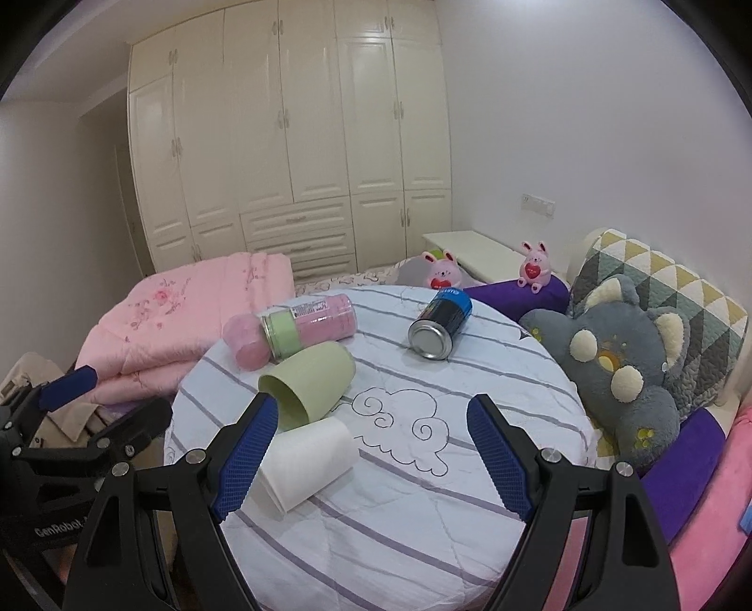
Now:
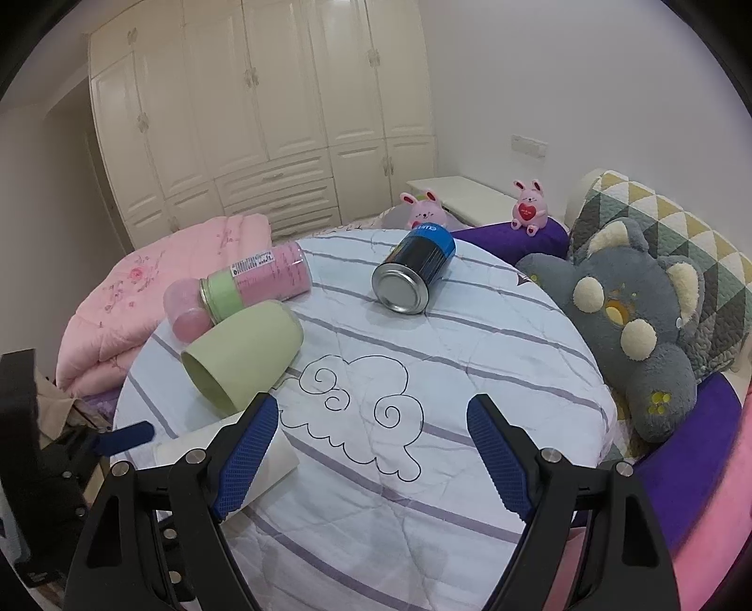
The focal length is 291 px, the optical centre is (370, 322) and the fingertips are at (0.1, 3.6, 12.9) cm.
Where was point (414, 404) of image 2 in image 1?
[442, 424]
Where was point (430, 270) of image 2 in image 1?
[454, 326]
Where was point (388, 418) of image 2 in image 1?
[423, 433]
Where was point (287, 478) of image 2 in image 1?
[346, 474]
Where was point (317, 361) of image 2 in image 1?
[366, 392]
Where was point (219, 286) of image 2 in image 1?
[281, 324]
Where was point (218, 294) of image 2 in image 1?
[281, 331]
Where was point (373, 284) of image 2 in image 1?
[409, 335]
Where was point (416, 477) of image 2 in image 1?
[445, 473]
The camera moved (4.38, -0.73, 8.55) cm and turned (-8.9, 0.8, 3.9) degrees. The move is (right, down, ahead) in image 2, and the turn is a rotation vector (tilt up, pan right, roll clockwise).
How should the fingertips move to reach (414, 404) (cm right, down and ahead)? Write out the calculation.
Match in image 1: (442, 424)
Lens distortion: too large to triangulate
Estimated depth: about 22.5 cm
Right of the camera: about 3.5 cm
Down from the camera: about 6.6 cm
Offset = (right, down, depth) - fingertips = (3.5, 6.6, 22.5) - (0.1, 3.6, 12.9) = (3.4, 3.0, 9.6) cm
Would closing now pinch that exact spot? no
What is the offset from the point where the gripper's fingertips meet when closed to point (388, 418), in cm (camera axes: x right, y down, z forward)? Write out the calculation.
Match in image 1: (423, 433)
Lens distortion: too large to triangulate
Estimated depth: about 21.9 cm
Right of the camera: about 1.4 cm
Down from the camera: about 7.5 cm
Offset = (right, down, depth) - fingertips = (1.4, 7.5, 21.9) - (0.1, 3.6, 12.9) = (1.3, 3.9, 9.0) cm
Would closing now pinch that exact spot? no
